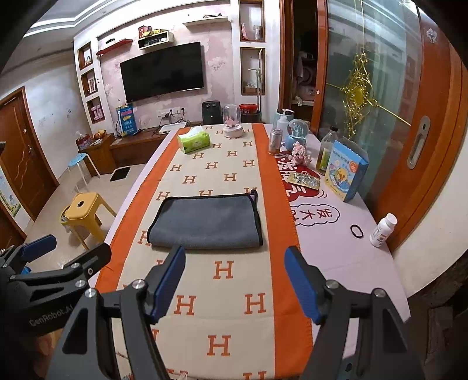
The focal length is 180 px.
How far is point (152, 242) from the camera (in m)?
0.42
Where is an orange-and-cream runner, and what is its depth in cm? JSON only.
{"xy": [234, 321], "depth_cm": 30.1}
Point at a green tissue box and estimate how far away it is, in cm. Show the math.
Position in the image: (195, 139)
Endpoints: (178, 144), (208, 133)
Size in pixels = √((208 − 178)² + (144 − 133)²) = 32 px
True size ≈ 14.5 cm
Depth = focal length × true size ÷ size in pixels = 180 × 14.5 ÷ 32 = 81.6 cm
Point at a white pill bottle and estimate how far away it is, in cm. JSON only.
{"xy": [387, 223], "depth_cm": 34.5}
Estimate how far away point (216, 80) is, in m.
1.84
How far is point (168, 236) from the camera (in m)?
0.43
